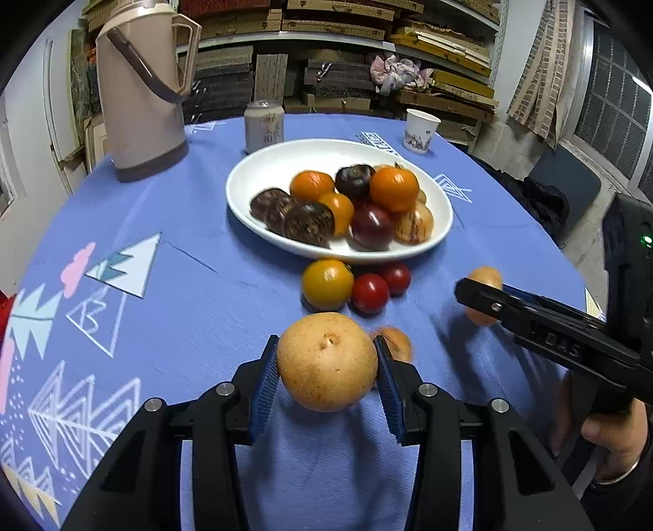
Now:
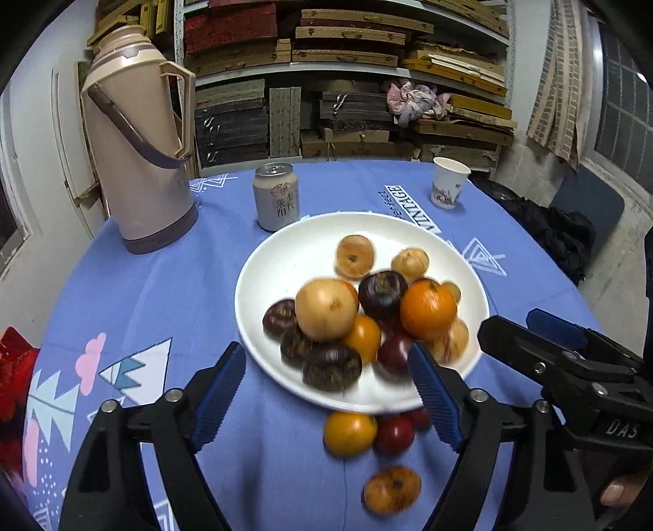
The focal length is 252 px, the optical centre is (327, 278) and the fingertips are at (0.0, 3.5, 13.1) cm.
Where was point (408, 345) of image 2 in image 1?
[377, 212]
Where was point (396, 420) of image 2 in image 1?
[371, 277]
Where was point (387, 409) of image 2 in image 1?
[362, 256]
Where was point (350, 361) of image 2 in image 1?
[324, 213]
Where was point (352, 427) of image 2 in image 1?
[329, 269]
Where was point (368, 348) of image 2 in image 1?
[342, 213]
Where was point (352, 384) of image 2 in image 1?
[328, 240]
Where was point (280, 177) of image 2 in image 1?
[269, 108]
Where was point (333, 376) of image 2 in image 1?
[310, 227]
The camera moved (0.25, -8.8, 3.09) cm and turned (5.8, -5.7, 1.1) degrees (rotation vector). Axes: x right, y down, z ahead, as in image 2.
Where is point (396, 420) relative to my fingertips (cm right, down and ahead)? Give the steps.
In image 1: (371, 277)
Lens distortion: too large to triangulate
Depth by eye ≈ 15.8 cm
Right of the camera ≈ 5.1 cm
Down from the camera ≈ 10.4 cm
Offset = (right, down, depth) - fingertips = (5.1, 10.4, 15.8) - (0.0, 3.5, 13.1) = (5.1, 6.9, 2.7) cm
Would closing now pinch that exact spot? no
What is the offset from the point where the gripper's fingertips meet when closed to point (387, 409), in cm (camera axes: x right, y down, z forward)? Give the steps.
In image 1: (362, 256)
Lens distortion: too large to triangulate
Depth by eye ≈ 15.1 cm
Right of the camera ≈ 4.1 cm
Down from the camera ≈ 9.0 cm
Offset = (right, down, depth) - fingertips = (4.1, 9.0, 15.1) - (0.0, 3.5, 13.1) = (4.1, 5.5, 2.0) cm
Would closing now pinch that exact spot? no
